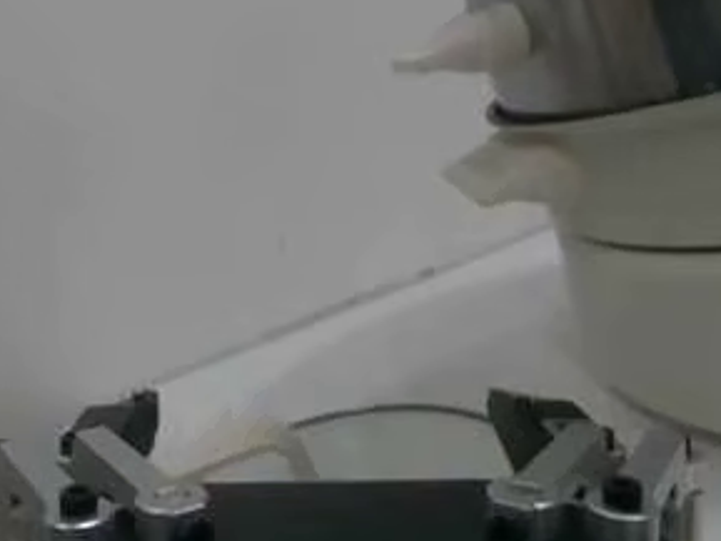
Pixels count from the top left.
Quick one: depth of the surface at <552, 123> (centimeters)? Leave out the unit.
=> 32.3
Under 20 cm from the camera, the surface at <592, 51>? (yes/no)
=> No
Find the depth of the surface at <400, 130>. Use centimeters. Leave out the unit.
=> 67.4
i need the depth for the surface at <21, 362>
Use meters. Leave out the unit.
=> 0.675
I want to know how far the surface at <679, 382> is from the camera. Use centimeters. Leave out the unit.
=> 33.6
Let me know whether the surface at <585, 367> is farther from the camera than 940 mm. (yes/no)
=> No
